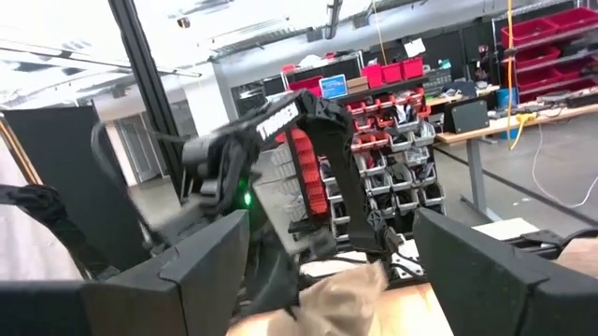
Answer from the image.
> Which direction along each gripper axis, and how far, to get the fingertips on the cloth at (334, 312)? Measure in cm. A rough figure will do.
right 4, down 28 and forward 23
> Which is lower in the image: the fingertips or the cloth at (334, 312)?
the cloth at (334, 312)
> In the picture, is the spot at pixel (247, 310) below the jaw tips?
yes
